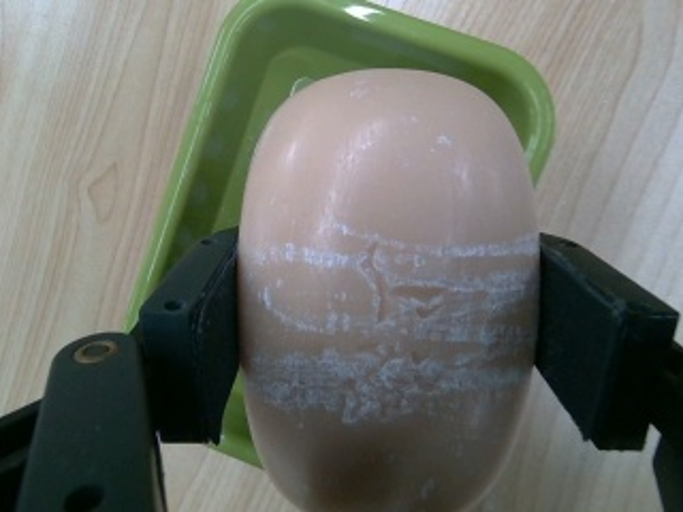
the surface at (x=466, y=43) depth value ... 119 millimeters
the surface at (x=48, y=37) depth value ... 164 millimeters
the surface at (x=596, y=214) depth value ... 151 millimeters
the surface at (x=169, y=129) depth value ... 161 millimeters
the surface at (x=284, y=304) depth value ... 76 millimeters
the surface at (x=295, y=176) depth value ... 76 millimeters
